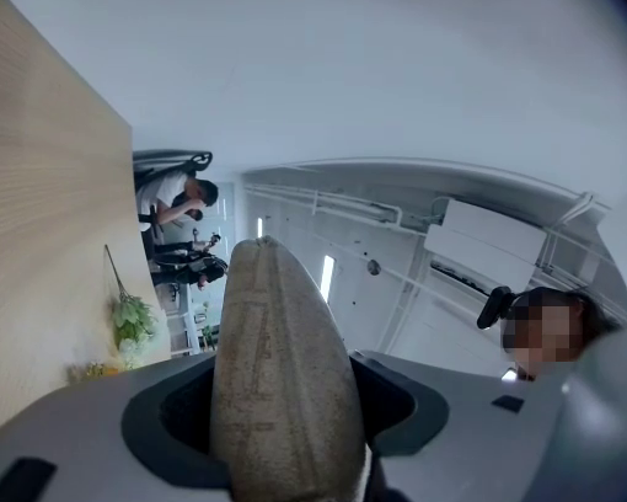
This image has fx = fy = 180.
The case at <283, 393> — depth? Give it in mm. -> 59
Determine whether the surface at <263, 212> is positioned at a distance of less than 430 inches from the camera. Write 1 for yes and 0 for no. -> 1
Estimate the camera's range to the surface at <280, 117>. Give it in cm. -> 60.2
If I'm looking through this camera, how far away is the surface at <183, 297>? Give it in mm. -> 2204
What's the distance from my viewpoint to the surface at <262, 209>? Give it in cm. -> 505.4
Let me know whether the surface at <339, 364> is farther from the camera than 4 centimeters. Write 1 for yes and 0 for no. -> 1
